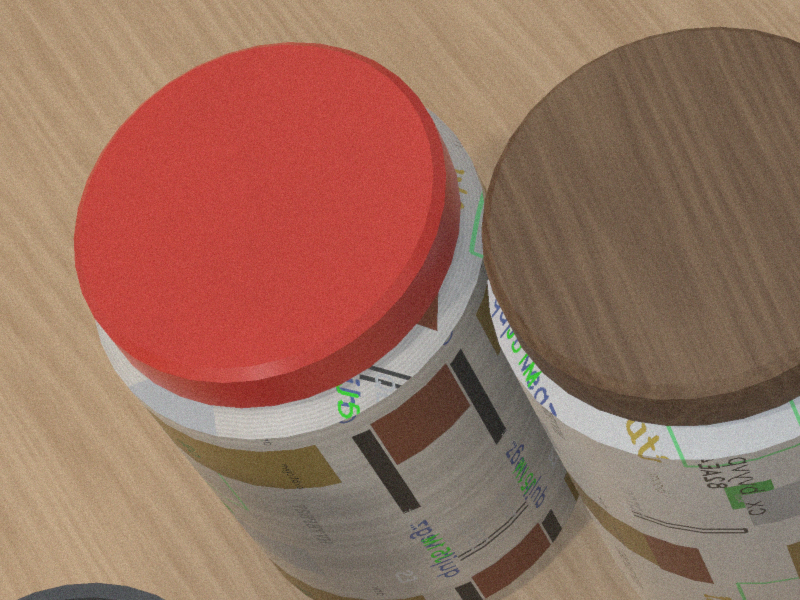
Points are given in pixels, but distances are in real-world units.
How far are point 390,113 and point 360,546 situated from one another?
97mm

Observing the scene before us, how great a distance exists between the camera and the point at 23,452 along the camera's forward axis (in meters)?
0.642

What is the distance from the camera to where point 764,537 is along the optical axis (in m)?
0.505

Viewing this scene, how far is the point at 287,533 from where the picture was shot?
55.0 cm

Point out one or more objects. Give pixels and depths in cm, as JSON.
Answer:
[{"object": "jar", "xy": [321, 324], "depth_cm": 49.0}]

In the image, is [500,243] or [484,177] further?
[484,177]

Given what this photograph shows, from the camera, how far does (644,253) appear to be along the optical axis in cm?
47.5

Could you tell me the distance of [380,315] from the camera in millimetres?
489

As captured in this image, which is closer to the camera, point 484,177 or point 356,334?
point 356,334

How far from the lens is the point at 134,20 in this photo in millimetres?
698

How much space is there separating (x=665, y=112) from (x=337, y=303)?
71mm

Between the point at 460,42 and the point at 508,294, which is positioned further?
the point at 460,42

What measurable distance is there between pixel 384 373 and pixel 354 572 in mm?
76

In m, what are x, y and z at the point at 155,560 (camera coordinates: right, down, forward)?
(-0.058, 0.061, 0.618)

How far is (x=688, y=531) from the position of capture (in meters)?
0.506

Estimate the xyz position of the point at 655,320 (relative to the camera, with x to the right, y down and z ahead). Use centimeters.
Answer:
(4.6, 0.4, 46.8)

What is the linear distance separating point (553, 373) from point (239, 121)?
0.286ft

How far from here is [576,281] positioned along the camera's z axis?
0.476 metres
